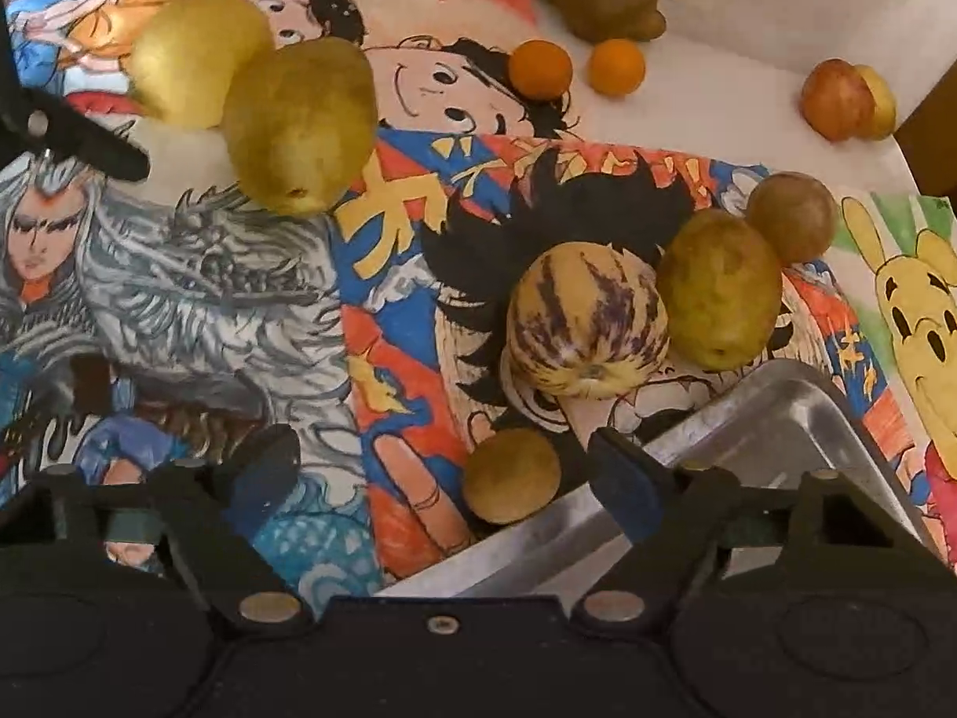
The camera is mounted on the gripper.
Q: In pixel coordinates with the origin at the top-left and y increasing downward, which has the larger y value: the brown round fruit at (789, 217) or the small round fruit at (512, 473)?
A: the small round fruit
Q: To switch this shot from landscape to portrait, suppose you rotate it a quarter turn to the left, counterclockwise. Would the striped melon then sit below or above the brown round fruit at (789, 217)?
A: below
Q: Which side of the brown round fruit at (789, 217), right or left from the camera's view, can a gripper come in from sideways with no risk of bumping the striped melon?
A: right
Q: To slide the green mango to the nearest side edge of the photo, which way should it move, right or left?
A: right
Q: Which side of the frame, right or left, would you cut away to lose the small round fruit at (512, 473) while keeping the green mango?
A: left
